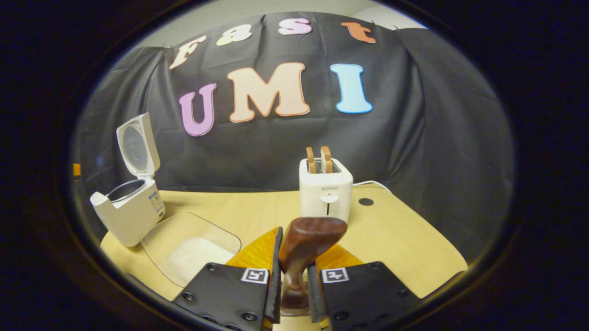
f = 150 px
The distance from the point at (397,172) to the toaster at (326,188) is twenty-one inches.
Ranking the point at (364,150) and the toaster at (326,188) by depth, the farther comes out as the point at (364,150).
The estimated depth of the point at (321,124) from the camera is twenty-three inches.
